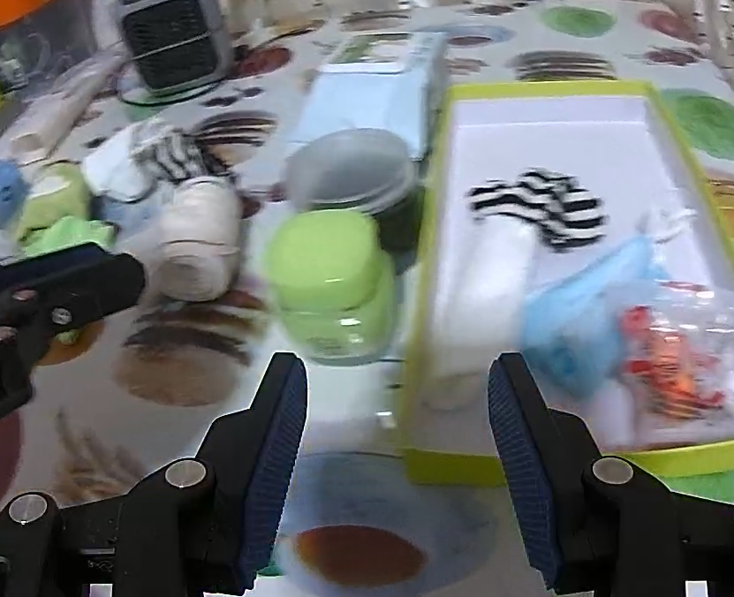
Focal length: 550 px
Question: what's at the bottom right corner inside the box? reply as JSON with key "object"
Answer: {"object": "clear plastic packet with red and orange contents"}

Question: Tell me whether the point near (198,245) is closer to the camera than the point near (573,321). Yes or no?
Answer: No

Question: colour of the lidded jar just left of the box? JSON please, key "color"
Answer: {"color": "light green"}

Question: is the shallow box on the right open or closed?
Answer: It's open, with several items lying inside.

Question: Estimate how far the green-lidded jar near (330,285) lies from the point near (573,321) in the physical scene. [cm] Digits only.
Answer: 10.1

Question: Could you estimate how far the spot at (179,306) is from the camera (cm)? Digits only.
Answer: 31.4

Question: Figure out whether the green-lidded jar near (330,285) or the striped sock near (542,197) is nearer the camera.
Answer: green-lidded jar

